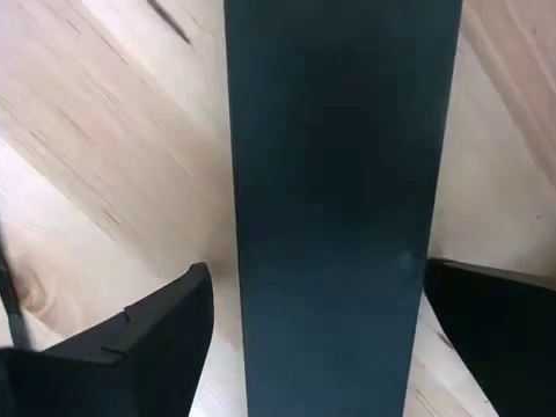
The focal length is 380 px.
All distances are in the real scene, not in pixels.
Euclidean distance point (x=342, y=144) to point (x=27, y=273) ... 0.10 metres
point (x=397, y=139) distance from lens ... 0.09 metres
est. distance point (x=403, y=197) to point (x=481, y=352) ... 0.04 metres
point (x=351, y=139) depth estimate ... 0.09 metres
